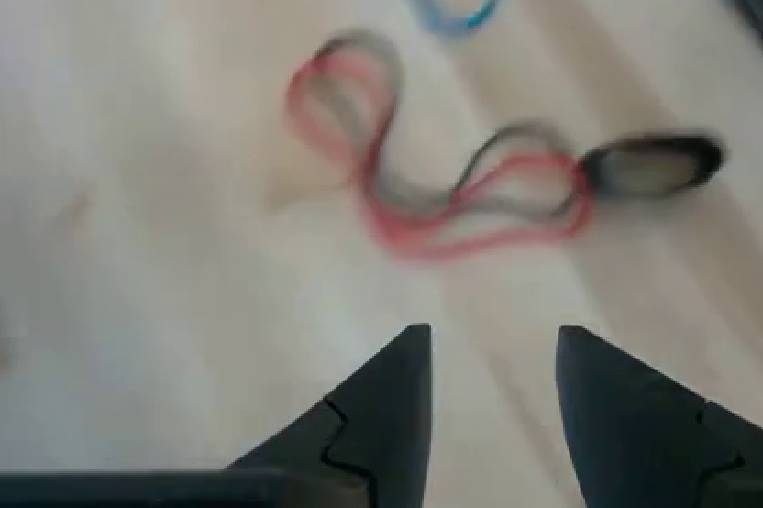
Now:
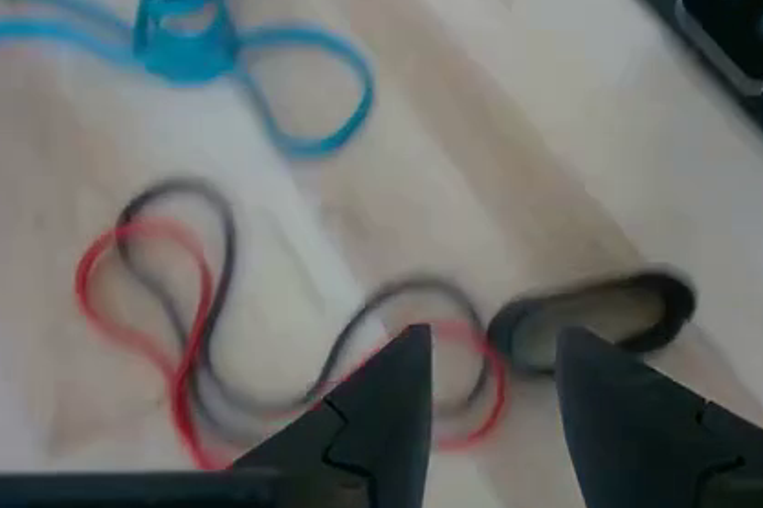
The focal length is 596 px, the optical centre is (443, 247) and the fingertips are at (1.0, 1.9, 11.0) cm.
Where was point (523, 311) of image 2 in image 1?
[601, 154]
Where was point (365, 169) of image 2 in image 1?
[493, 45]
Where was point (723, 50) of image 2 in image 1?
out of view
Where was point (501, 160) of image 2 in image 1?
[588, 49]
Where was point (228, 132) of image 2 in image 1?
[394, 7]
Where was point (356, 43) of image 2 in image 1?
out of view
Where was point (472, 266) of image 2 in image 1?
[567, 119]
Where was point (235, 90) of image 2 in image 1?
out of view
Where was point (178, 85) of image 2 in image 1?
out of view
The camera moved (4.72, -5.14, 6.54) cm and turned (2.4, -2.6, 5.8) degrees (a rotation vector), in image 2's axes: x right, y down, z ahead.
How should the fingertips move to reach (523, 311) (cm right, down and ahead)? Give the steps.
In image 1: (601, 154)
Lens distortion: small
Corrected for the turn = (601, 154) rotated by (-2.4, 2.6, -5.8) degrees = (620, 161)
Disparity in y = 161 − 311 = -150 px
Pixels from centre = 161 − 247 = -86 px
Depth = (focal length × move down − pixels from centre × move ahead) / disparity = (596 × (-5.14) − (-86) × 6.54) / (-150) = (-3063.44 − (-562.44)) / (-150) = -2501 / (-150) = 16.7 cm
Right of the camera = (x − centre x) × depth / focal length = (523 − 443) × 16.7 / 596 = 2.2 cm
Down from the camera = (y − centre y) × depth / focal length = (311 − 247) × 16.7 / 596 = 1.8 cm
From the fingertips = (right, down, depth) − fingertips = (2.2, 1.8, 16.7) − (1.0, 1.9, 11.0) = (1.2, -0.1, 5.7) cm
Between the fingers? no
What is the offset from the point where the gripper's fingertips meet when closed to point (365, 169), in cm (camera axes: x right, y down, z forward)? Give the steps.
In image 1: (493, 45)
Lens distortion: small
Corrected for the turn = (493, 45) rotated by (-2.4, 2.6, -5.8) degrees = (500, 66)
Disparity in x = 500 − 365 = 135 px
Pixels from centre = 500 − 443 = 57 px
Depth = (focal length × move right − pixels from centre × move ahead) / disparity = (596 × 4.72 − 57 × 6.54) / 135 = (2813.12 − 372.78) / 135 = 2440.34 / 135 = 18.1 cm
Right of the camera = (x − centre x) × depth / focal length = (365 − 443) × 18.1 / 596 = -2.4 cm
Down from the camera = (y − centre y) × depth / focal length = (169 − 247) × 18.1 / 596 = -2.4 cm
From the fingertips = (right, down, depth) − fingertips = (-2.4, -2.4, 18.1) − (1.0, 1.9, 11.0) = (-3.4, -4.3, 7.1) cm
Between the fingers? no
